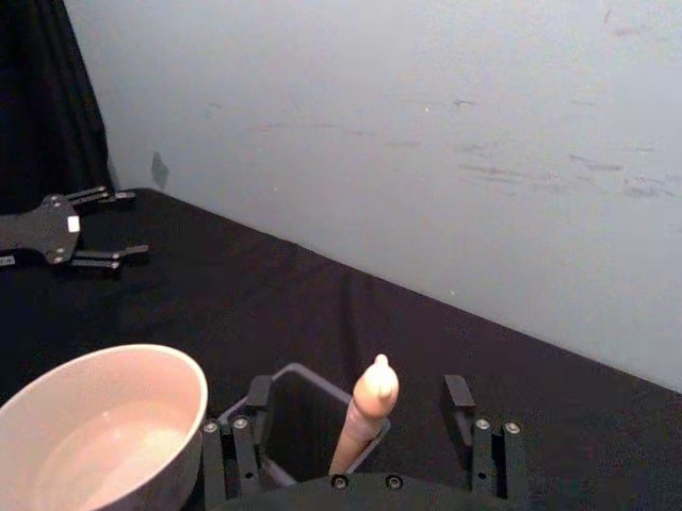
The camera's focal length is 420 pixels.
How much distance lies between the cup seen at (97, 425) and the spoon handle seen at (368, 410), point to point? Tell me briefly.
About 24.8 cm.
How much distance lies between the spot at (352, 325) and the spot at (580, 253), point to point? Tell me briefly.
About 22.6 cm.
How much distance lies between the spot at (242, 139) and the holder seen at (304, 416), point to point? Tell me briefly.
About 48.8 cm.
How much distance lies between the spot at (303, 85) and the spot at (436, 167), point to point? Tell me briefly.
About 19.7 cm.
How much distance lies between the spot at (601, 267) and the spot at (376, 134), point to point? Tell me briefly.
About 25.8 cm.
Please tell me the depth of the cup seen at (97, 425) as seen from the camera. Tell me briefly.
Estimated at 30.9 cm.
